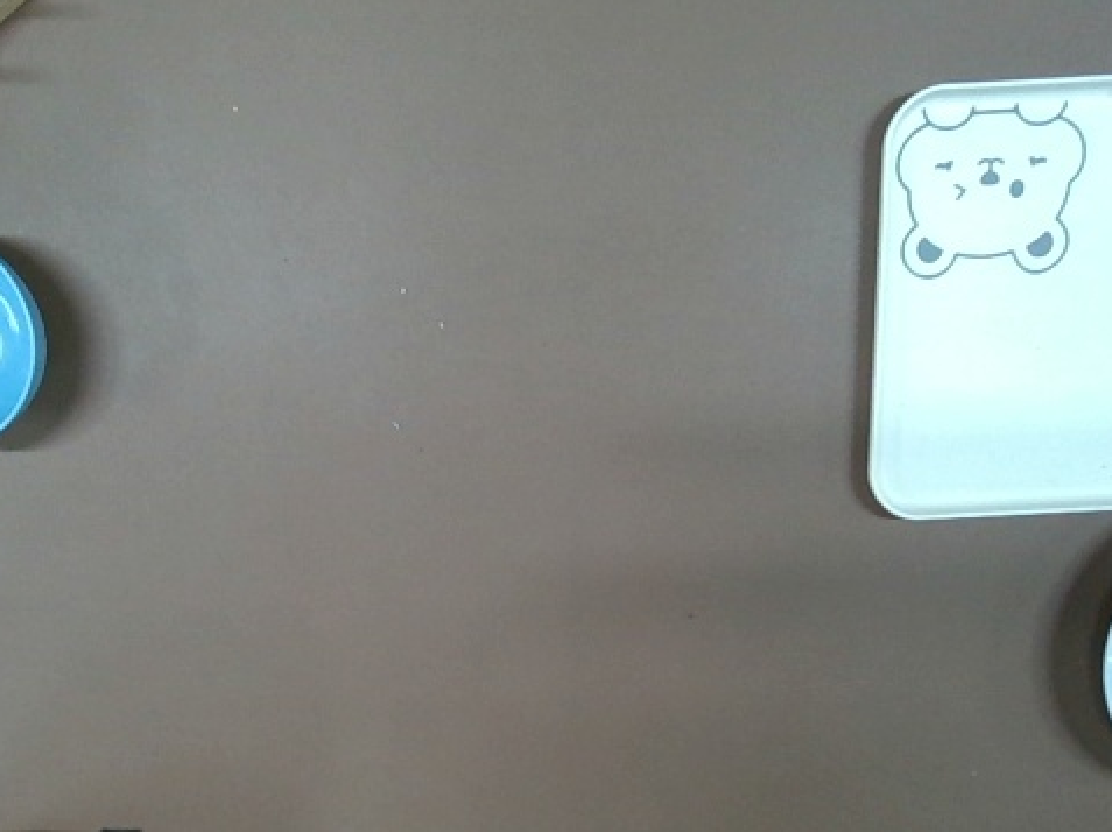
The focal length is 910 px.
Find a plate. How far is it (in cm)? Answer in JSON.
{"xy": [1040, 304], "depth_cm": 57.1}
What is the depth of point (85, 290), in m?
0.578
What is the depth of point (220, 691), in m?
0.635
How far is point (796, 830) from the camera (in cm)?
65.4
